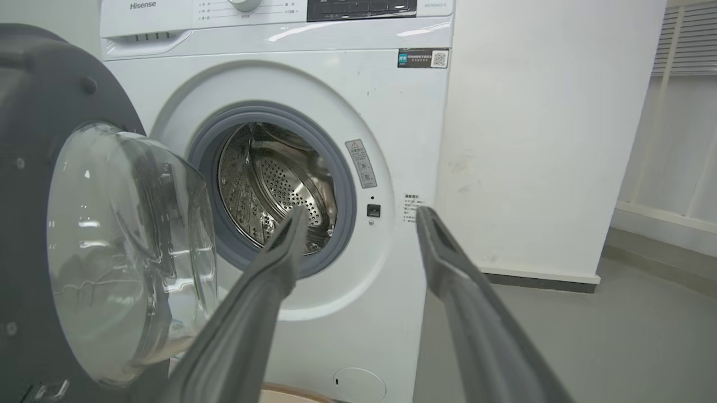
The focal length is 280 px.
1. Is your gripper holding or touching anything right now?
No, the gripper's fingers are open with nothing between them.
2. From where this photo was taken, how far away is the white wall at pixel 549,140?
about 0.90 metres
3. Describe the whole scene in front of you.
A white front-loading washing machine stands on a grey floor with its round door swung open to the left, showing an empty-looking metal drum. A plain white surface is to the right of it, with part of a blind further back. Two dark gripper fingers reach in from the bottom of the view.
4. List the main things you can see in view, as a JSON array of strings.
["white front-loading washing machine", "open washing machine door with clear glass", "metal drum", "control panel", "stickers", "white wall or panel", "grey floor", "gripper fingers"]
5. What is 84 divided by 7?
It's 12.
